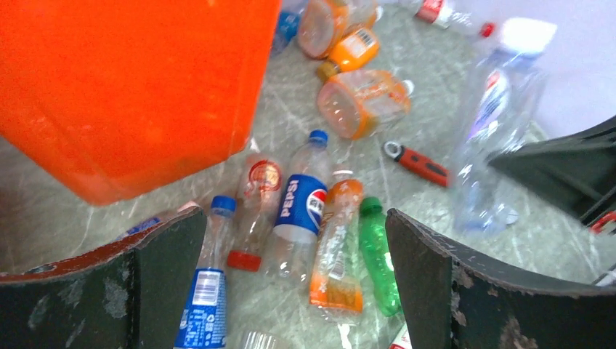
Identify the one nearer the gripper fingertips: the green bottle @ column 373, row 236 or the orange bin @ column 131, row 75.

The orange bin.

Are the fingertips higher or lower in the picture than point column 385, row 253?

Higher.

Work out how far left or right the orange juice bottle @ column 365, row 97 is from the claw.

Right by 99 millimetres.

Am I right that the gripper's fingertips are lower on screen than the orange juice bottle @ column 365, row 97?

Yes.

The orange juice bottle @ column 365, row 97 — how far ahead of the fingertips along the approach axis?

352 millimetres.

